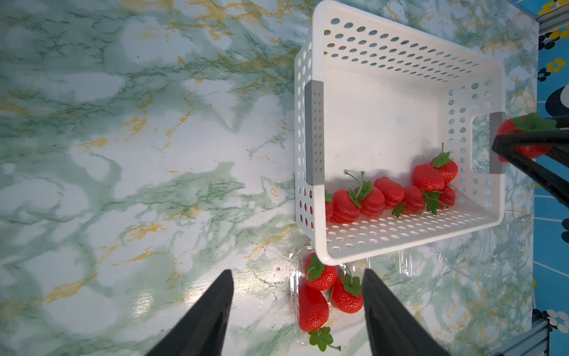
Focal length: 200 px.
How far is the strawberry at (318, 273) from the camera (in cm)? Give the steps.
True span ≈ 3.7 cm
Edge pixels: (305, 265), (333, 283)
Apparent span = sqrt((333 - 305)^2 + (283 - 265)^2) = 33 px
Distance = focal length * true span / apparent span = 200 * 3.7 / 33 = 22.4 cm
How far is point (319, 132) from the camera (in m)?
0.164
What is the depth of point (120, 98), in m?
0.179
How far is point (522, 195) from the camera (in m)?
0.473
